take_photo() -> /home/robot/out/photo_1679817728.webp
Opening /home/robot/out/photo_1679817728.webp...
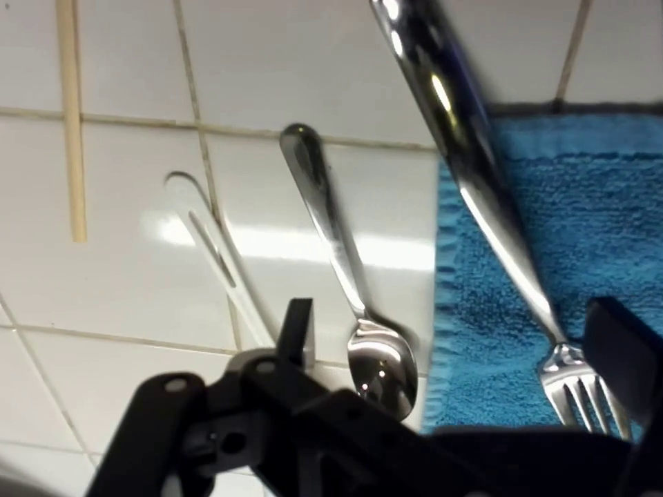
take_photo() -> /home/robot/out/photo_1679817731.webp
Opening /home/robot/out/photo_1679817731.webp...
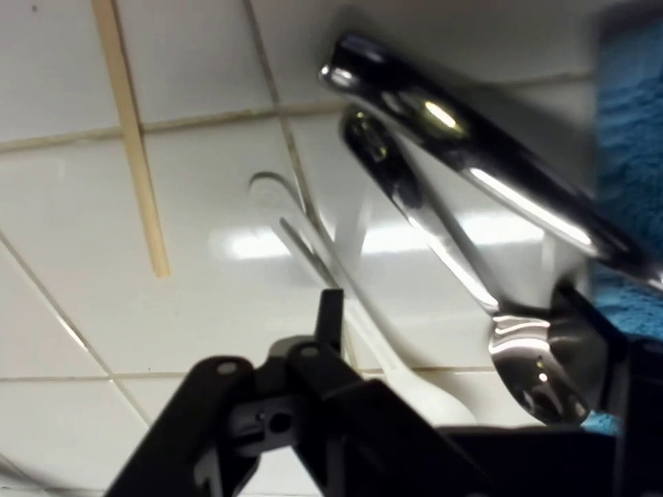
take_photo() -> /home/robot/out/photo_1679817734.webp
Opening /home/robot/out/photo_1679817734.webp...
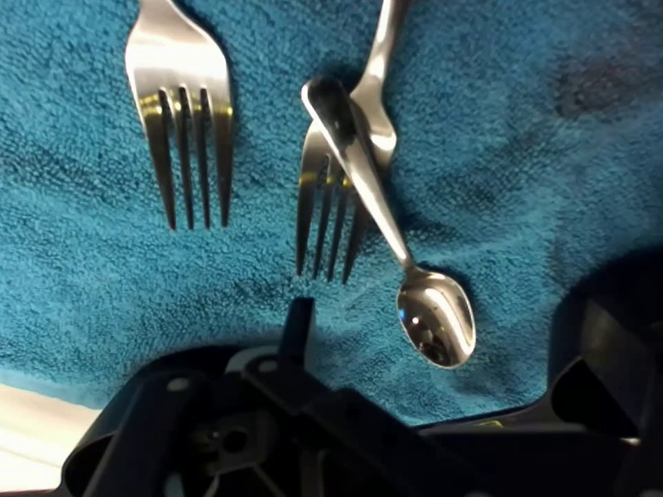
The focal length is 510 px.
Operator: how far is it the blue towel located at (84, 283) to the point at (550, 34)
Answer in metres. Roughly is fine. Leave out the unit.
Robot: 0.19
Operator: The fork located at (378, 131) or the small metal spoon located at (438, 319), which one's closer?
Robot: fork
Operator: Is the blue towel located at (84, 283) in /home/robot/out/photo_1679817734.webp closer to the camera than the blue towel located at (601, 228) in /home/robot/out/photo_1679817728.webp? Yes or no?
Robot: No.
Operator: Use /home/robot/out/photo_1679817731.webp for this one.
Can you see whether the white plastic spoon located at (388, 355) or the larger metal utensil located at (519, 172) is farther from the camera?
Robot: white plastic spoon
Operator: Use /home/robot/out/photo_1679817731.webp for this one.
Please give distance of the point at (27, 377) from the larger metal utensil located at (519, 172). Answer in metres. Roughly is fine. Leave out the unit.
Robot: 0.23
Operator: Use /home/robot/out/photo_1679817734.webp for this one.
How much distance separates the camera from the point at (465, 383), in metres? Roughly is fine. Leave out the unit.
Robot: 0.24
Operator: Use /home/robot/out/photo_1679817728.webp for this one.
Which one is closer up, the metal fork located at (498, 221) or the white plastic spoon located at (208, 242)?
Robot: metal fork
